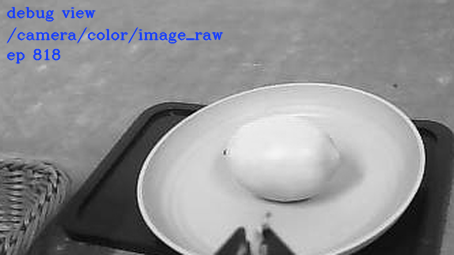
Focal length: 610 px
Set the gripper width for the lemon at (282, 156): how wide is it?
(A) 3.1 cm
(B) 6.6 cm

(B)

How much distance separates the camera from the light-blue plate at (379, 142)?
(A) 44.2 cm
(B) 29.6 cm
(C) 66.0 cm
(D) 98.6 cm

(A)

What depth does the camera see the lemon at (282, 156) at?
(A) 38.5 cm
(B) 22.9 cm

(A)

